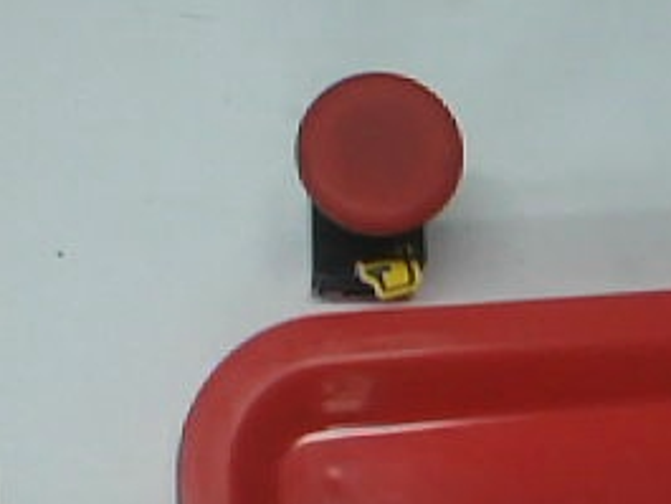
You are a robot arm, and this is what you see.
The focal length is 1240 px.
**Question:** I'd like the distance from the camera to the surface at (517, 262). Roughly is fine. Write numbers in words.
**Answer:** thirty-five centimetres

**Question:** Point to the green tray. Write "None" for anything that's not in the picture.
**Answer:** None

